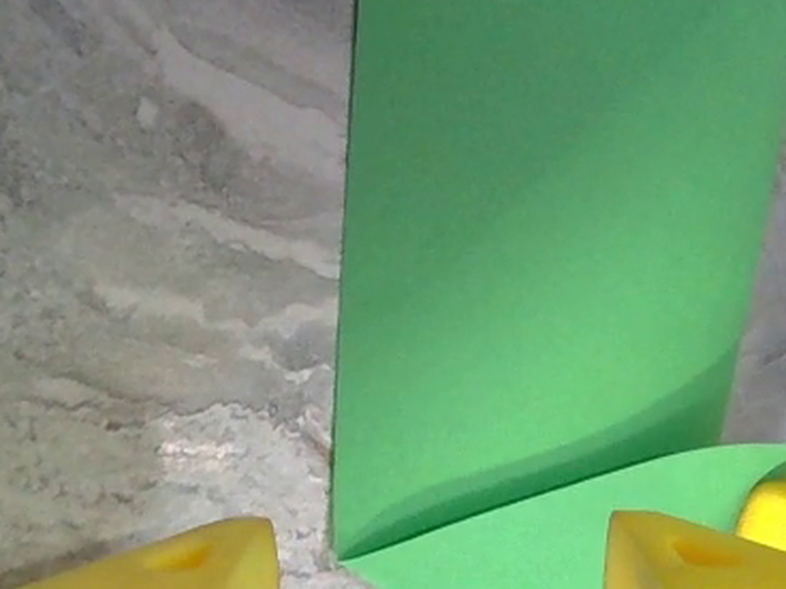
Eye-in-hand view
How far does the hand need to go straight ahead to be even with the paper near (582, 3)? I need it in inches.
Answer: 2.4 in.
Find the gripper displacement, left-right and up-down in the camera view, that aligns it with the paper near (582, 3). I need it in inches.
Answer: 0.9 in to the right and 2.0 in up.
